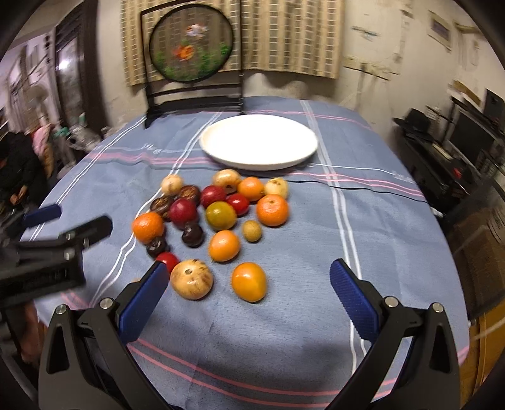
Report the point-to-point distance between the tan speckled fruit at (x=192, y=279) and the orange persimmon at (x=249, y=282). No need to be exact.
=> 6 cm.
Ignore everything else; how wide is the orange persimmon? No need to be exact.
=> 4 cm.
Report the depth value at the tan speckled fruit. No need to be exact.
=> 18 cm.
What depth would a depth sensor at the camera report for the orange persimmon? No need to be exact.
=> 18 cm.
